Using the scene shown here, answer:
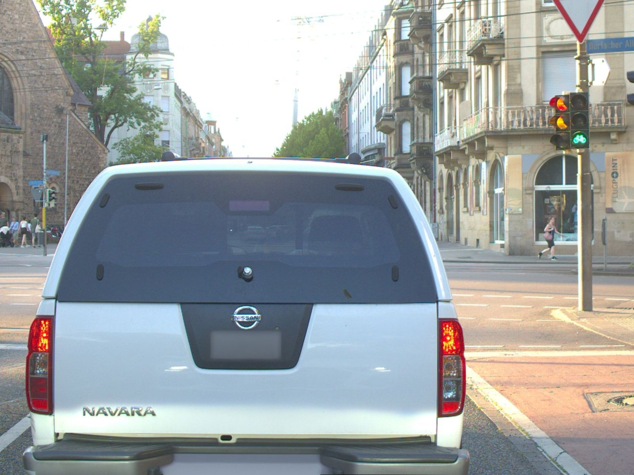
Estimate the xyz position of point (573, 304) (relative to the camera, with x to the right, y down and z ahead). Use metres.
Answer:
(4.15, 1.07, 22.01)

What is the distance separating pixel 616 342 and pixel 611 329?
1.66 m

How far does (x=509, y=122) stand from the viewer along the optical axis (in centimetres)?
5480

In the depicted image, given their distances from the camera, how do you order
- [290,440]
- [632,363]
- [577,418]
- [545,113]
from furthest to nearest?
[545,113] > [632,363] > [577,418] > [290,440]

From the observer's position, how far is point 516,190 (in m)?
52.0

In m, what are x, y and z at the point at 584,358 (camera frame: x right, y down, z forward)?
(2.71, 1.22, 13.75)

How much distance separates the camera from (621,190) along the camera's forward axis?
163 ft

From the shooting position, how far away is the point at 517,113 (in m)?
51.0

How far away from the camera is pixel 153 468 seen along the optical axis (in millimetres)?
5271

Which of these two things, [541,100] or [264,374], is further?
[541,100]

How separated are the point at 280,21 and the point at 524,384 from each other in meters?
25.8

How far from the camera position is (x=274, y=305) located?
532 cm

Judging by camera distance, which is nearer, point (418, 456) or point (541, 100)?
point (418, 456)

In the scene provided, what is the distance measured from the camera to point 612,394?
1115 cm

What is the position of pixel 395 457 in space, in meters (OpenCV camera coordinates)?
(0.30, 0.85, 5.27)

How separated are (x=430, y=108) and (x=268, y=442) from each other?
7302 cm

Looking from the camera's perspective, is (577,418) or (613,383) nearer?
(577,418)

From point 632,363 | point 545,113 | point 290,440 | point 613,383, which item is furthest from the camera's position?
point 545,113

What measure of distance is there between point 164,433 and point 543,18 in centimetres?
4736

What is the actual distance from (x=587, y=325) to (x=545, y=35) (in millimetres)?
34483

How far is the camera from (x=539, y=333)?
16968 mm

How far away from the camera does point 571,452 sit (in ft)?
29.2

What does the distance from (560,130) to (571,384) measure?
39.2 metres
